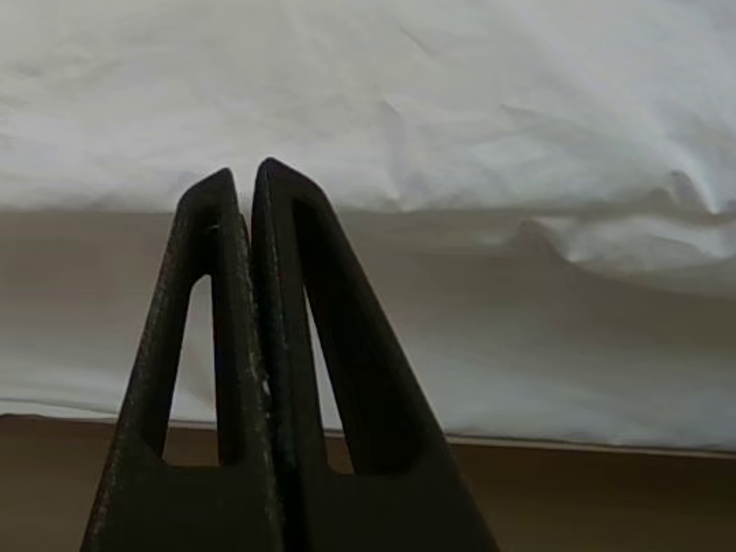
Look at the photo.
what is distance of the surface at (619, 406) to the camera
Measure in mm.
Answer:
Approximately 588 mm.
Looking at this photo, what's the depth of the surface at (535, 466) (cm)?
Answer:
Approximately 74.0 cm.
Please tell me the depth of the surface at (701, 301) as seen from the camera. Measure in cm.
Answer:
Approximately 54.3 cm.
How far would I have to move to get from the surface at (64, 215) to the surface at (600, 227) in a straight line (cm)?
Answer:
Approximately 24.2 cm.
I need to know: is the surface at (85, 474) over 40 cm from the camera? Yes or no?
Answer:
Yes.
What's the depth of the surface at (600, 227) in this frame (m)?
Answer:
Approximately 0.437 m.
